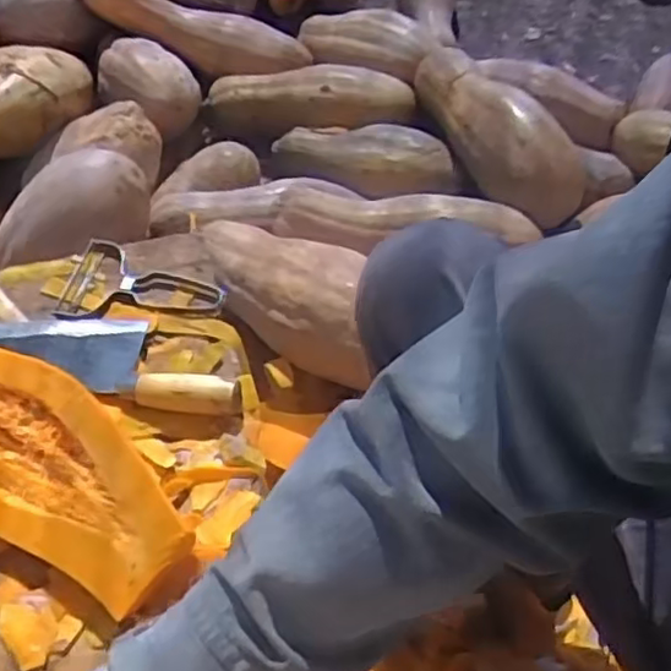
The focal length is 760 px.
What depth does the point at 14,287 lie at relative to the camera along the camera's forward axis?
2.319 feet

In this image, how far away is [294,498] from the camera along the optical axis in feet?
1.24

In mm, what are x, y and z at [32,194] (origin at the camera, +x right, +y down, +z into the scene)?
(-321, -150, 814)

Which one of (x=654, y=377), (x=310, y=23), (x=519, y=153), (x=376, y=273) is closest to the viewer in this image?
(x=654, y=377)

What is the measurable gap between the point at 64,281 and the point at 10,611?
304mm

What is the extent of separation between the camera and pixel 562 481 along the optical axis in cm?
33.0

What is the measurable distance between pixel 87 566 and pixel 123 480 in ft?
0.20

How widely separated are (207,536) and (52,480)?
115 mm

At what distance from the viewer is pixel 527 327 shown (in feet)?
1.04

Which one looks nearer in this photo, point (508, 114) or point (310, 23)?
point (508, 114)

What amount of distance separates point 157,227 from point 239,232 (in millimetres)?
114

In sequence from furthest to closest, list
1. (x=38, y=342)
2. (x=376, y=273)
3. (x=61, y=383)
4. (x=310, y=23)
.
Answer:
(x=310, y=23)
(x=38, y=342)
(x=61, y=383)
(x=376, y=273)

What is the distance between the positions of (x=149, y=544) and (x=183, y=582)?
0.05 m

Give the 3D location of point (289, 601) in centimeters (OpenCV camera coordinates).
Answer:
(-2.2, 12.6, 36.2)

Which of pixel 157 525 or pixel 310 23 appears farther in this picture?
pixel 310 23

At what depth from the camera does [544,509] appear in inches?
13.09

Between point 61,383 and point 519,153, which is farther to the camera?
point 519,153

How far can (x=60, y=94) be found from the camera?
39.49 inches

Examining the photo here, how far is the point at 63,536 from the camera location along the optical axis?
52.8 cm

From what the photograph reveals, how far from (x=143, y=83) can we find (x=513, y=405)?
876 mm

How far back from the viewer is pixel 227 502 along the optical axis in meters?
0.57

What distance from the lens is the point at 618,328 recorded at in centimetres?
28.3

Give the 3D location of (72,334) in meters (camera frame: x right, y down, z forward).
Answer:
(-0.229, -0.001, 0.669)
